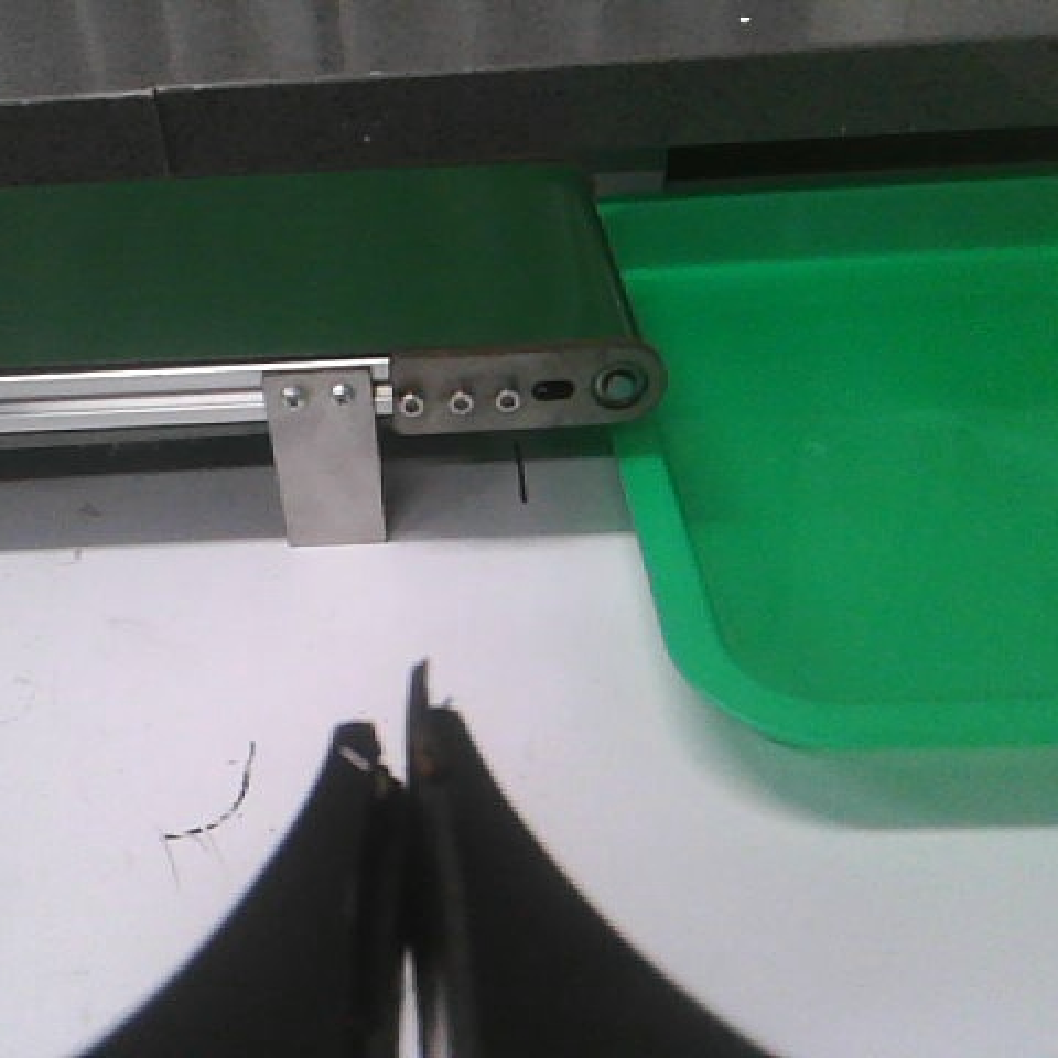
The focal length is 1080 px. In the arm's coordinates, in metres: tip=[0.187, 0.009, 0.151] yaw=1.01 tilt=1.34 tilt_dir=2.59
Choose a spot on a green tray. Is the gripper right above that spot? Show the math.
Green tray: pixel (873, 444)
Where the gripper would land: below the image
Offset right in the image: about 0.162 m
Offset up in the image: about 0.255 m
Image right, in the arm's axes = (cos(yaw), sin(yaw)) = (cos(1.01), sin(1.01)) = (0.532, 0.847)
Image up, in the arm's axes = (-sin(yaw), cos(yaw)) = (-0.847, 0.532)
Move = offset right * image right + offset up * image up = 0.162 * (0.532, 0.847) + 0.255 * (-0.847, 0.532) = (-0.130, 0.273) m
Goal = tip + move = (0.187, 0.009) + (-0.130, 0.273) = (0.057, 0.282) m
Distance to move = sqrt((-0.130)^2 + 0.273^2) = 0.302 m
Lined up (within 0.02 m)? 0.302 >= 0.02, so no
